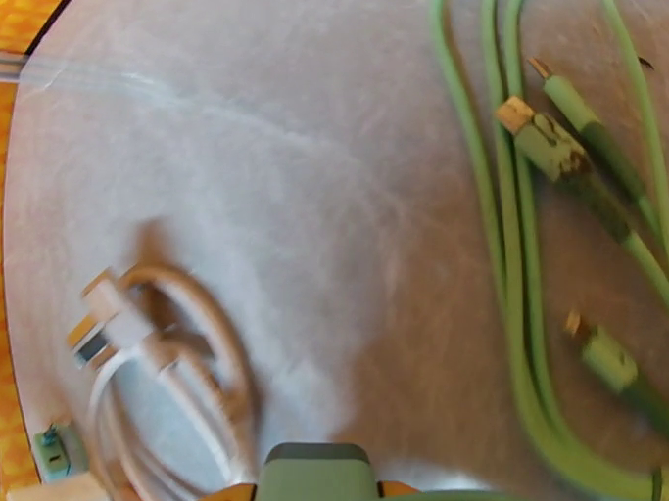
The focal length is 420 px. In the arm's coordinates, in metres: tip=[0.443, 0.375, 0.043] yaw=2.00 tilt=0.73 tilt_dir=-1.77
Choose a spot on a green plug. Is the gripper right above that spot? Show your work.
Green plug: at (317, 472)
Going straight down, the gripper lands at: (378, 446)
Error right in the picture ≈ 0.003 m
Error up in the picture ≈ 0.010 m (as if seen from straight overhead; perspective puts the point's pixel below the landing spot)
Picture right, in the arm's axes = (cos(yaw), sin(yaw)) = (cos(2.00), sin(2.00)) = (-0.416, 0.909)
Picture up, in the arm's axes = (-sin(yaw), cos(yaw)) = (-0.909, -0.416)
Move = error right * picture right + error up * picture up = 0.003 * (-0.416, 0.909) + 0.010 * (-0.909, -0.416) = (-0.010, -0.001) m
New position = tip + move = (0.443, 0.375) + (-0.010, -0.001) = (0.433, 0.374) m
Length of the move = sqrt((-0.010)^2 + (-0.001)^2) = 0.010 m
Lined up (within 0.02 m)? 0.010 < 0.02, so yes
